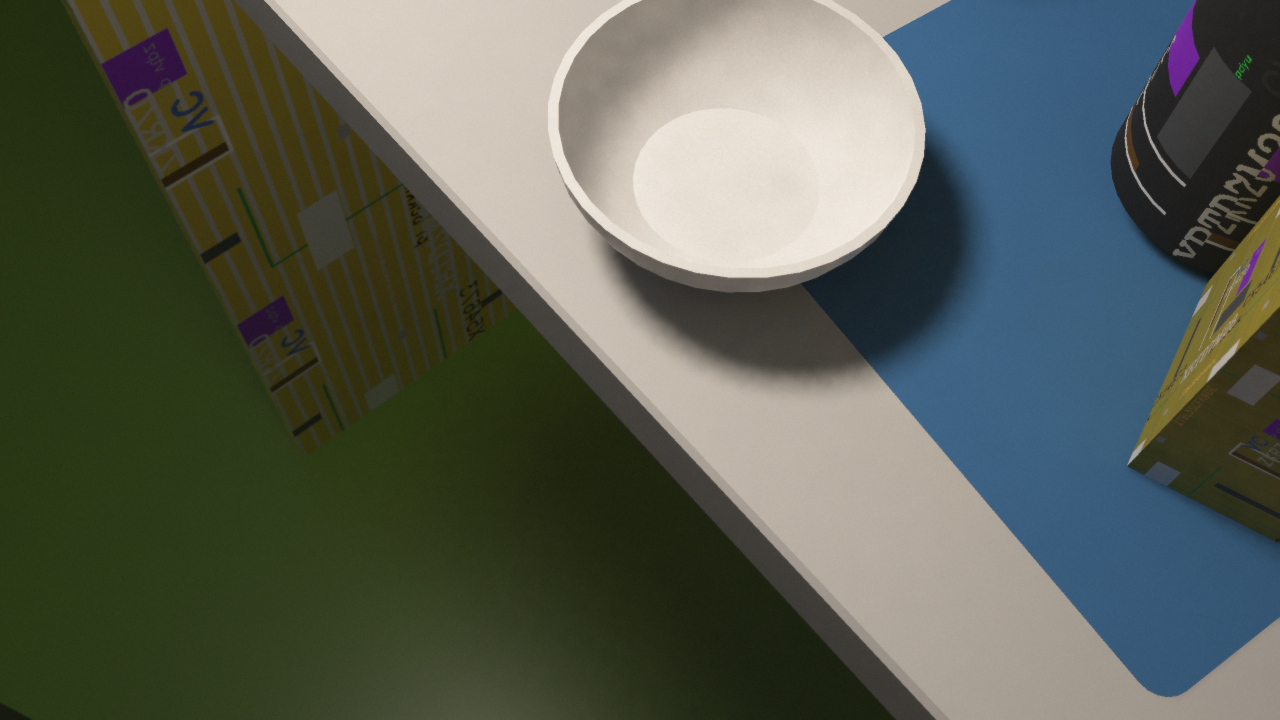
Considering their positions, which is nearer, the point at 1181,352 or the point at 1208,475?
the point at 1208,475

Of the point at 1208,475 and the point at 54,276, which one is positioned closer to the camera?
the point at 1208,475

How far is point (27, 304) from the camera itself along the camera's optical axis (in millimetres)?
1401

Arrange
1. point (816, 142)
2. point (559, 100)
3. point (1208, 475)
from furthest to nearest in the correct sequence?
1. point (816, 142)
2. point (559, 100)
3. point (1208, 475)

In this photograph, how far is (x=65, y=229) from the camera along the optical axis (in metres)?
1.447

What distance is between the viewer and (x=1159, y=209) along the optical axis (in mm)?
378

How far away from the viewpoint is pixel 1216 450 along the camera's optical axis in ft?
1.087

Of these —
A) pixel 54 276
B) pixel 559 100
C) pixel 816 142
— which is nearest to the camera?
pixel 559 100

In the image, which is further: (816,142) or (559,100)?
(816,142)

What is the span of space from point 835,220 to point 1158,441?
112 mm

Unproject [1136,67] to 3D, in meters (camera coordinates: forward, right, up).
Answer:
(0.428, 0.167, 0.099)

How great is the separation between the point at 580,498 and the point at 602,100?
95.0 centimetres

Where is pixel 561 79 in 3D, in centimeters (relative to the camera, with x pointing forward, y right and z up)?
(37.1, -2.3, 8.2)

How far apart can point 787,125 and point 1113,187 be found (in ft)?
0.347

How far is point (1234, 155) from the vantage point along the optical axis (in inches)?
13.56

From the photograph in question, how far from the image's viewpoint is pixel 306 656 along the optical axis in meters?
1.231

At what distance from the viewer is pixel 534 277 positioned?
383 mm

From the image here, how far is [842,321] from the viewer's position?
1.243 feet

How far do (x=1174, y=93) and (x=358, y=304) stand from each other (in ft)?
3.035

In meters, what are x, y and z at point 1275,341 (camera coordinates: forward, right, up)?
(0.288, 0.144, 0.004)

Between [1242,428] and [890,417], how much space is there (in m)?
0.092

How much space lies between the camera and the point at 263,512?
129.8cm

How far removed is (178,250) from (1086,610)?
1288 millimetres
